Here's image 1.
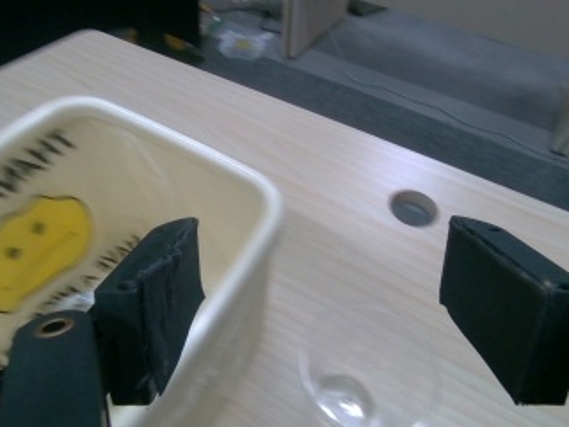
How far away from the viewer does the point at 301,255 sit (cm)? 34.8 cm
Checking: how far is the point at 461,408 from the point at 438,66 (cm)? 184.1 cm
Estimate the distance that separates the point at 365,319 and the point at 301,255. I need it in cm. 7.8 cm
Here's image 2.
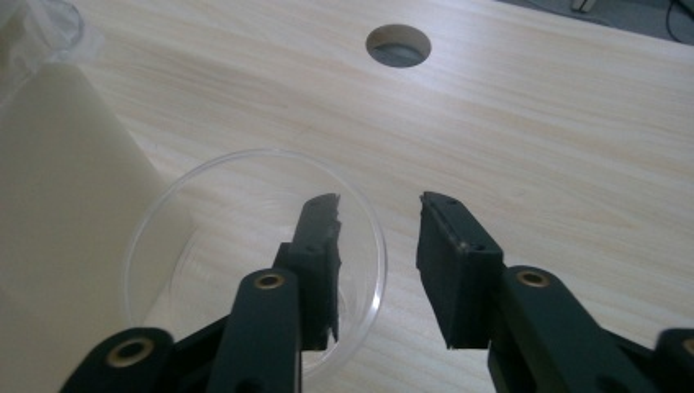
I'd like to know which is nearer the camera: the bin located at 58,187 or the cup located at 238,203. The bin
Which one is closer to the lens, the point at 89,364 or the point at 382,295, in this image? The point at 89,364
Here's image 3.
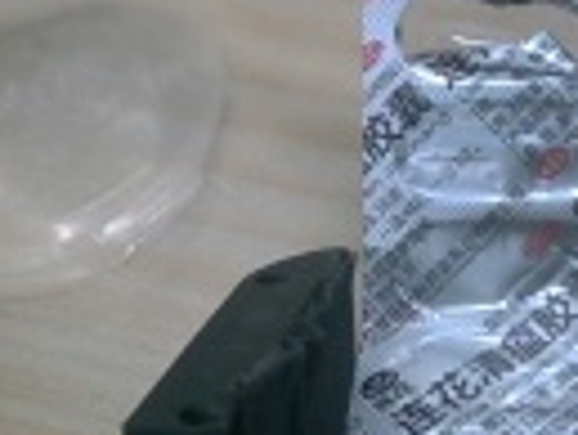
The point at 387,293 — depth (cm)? 8.8 cm
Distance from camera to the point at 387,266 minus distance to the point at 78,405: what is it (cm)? -3.7 cm
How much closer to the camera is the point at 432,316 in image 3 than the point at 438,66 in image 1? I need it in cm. 171.9 cm
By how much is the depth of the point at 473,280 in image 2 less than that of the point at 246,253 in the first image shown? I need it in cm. 9.7 cm
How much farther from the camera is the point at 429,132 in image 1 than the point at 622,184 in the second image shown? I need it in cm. 127.5 cm
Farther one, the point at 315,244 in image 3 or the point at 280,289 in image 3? The point at 315,244 in image 3
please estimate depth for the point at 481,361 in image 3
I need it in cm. 8.2 cm
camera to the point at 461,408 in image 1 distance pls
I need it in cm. 27.2 cm
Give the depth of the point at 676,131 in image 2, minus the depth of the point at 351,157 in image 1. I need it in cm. -20.0 cm
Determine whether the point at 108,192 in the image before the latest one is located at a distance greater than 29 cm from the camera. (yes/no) No
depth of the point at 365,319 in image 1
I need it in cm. 31.1 cm
